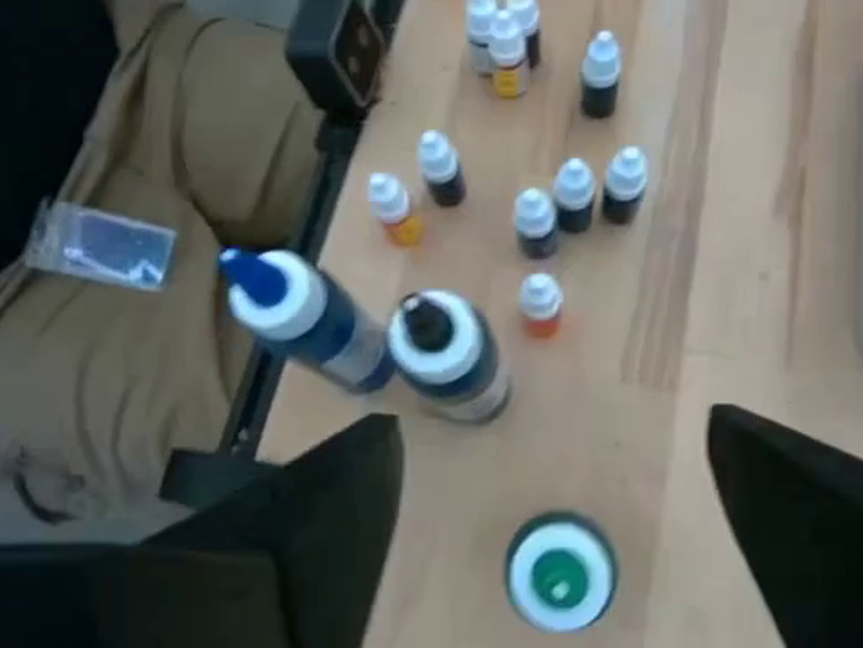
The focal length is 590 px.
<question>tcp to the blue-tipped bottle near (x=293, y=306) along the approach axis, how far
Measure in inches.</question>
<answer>3.3</answer>
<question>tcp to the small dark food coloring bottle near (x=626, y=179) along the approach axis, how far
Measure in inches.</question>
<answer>6.5</answer>
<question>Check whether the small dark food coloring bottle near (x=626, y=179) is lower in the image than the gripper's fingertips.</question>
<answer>no</answer>
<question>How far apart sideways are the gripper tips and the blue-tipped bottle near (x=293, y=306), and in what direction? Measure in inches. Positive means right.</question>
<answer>-3.1</answer>
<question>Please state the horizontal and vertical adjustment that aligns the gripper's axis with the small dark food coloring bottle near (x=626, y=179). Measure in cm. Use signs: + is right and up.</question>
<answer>[4.3, 2.7]</answer>
